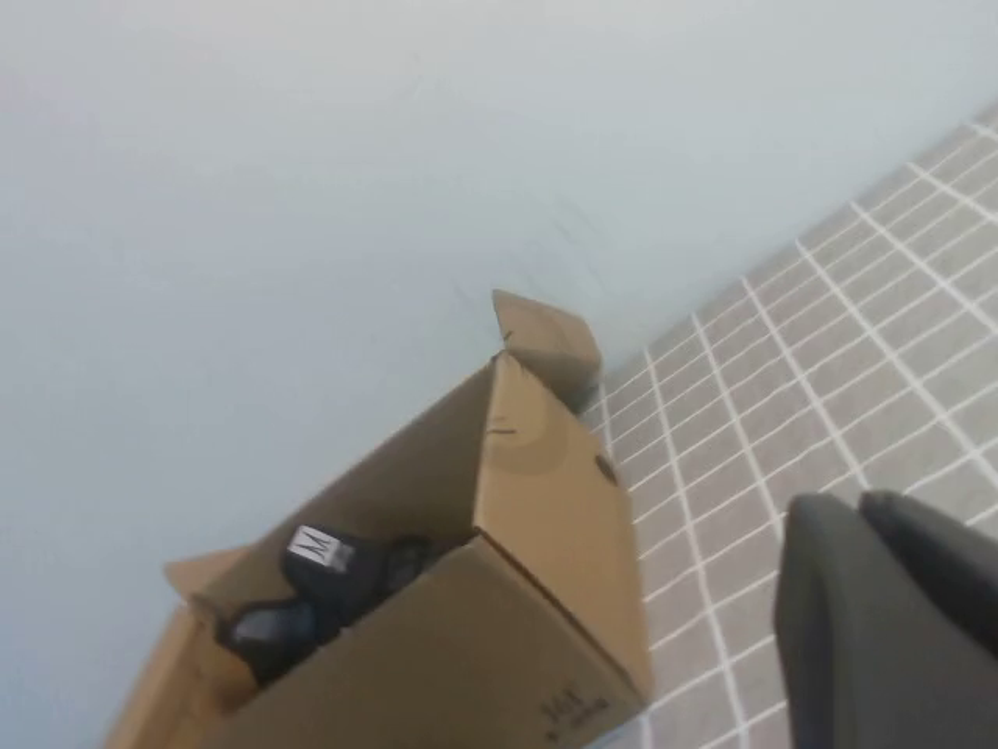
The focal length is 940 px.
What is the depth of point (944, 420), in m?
0.46
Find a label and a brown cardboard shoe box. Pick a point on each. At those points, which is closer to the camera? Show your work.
Label: pixel (314, 545), depth ≈ 61.0 cm
Brown cardboard shoe box: pixel (515, 646), depth ≈ 43.2 cm
Comparison: 43.2 < 61.0
Closer: brown cardboard shoe box
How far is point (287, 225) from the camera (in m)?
0.75
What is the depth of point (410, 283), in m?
0.77
